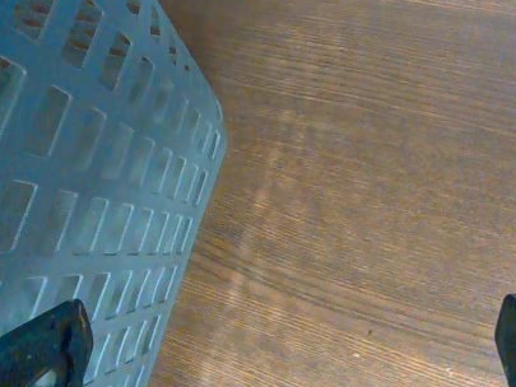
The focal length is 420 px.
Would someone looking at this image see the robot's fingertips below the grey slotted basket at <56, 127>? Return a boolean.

true

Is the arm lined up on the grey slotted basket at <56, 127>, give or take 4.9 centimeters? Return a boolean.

false

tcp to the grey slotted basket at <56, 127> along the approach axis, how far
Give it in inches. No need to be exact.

3

